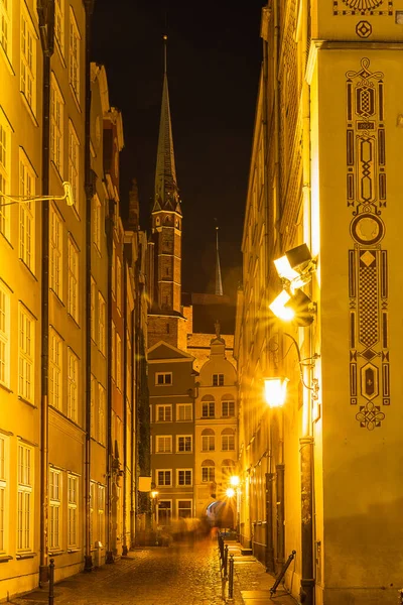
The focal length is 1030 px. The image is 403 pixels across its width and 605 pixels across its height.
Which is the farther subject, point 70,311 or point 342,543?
point 70,311

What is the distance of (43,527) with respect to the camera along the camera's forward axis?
2014cm

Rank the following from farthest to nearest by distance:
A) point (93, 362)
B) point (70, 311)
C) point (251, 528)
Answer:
1. point (251, 528)
2. point (93, 362)
3. point (70, 311)

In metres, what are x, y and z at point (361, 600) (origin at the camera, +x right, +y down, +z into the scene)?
(2.11, 3.93, 13.60)

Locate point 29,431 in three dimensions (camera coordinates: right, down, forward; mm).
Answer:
(-3145, 2352, 18875)

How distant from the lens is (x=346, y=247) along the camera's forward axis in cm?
1452

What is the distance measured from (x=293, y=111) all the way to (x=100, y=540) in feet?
55.1

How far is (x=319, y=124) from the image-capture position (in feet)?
48.5

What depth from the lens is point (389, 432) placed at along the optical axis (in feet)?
46.2

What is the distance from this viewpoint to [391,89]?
48.3 ft

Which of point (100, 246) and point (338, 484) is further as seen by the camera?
point (100, 246)

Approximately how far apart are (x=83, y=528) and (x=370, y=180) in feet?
51.4

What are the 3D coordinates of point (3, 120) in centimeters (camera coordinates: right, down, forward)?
(-320, -294, 1669)

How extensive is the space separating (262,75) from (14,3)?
46.5ft

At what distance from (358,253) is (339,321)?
1.00 m

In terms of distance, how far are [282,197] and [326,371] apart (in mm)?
10038

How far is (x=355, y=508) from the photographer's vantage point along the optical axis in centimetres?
1390

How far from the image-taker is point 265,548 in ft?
96.0

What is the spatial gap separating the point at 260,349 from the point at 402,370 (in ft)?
62.4

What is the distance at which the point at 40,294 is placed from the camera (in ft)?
66.4

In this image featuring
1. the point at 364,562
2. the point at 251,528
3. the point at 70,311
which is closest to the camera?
the point at 364,562

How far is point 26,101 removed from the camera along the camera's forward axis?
18922 millimetres
